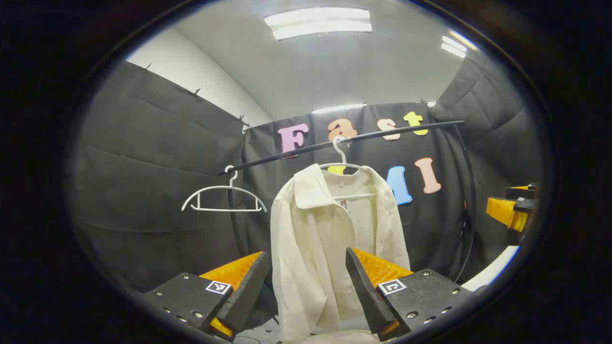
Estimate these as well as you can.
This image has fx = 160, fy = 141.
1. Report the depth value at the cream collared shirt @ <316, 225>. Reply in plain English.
Roughly 35.4 cm.
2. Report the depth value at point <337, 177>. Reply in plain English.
Roughly 44.0 cm.
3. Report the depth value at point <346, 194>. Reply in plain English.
Roughly 44.8 cm.
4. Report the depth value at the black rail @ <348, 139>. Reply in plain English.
Roughly 47.3 cm.
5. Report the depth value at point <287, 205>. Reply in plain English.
Roughly 34.2 cm.
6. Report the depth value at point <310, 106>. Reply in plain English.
Roughly 298.9 cm.
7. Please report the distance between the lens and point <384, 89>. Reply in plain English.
Roughly 227.2 cm from the viewpoint.
